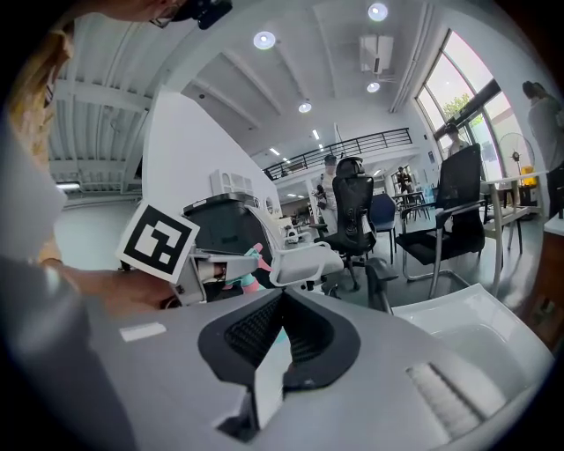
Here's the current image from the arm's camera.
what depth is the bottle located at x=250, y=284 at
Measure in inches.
approx. 9.7 inches
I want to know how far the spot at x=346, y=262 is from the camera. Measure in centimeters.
approx. 115.5 centimeters
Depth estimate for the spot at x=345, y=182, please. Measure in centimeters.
approx. 96.3 centimeters
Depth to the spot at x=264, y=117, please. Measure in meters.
approx. 5.010 meters
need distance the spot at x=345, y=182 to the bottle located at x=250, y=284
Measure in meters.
approx. 1.007 meters
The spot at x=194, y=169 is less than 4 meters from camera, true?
yes
